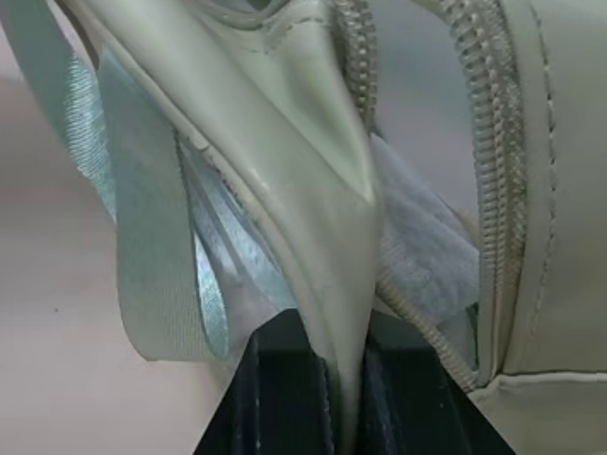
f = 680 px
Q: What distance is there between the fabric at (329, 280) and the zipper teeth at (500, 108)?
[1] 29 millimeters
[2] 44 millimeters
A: [1] 29 millimeters
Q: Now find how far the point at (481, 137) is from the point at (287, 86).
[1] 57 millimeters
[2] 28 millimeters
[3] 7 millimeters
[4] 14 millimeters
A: [2] 28 millimeters
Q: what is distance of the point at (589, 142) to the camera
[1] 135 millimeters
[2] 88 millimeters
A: [2] 88 millimeters
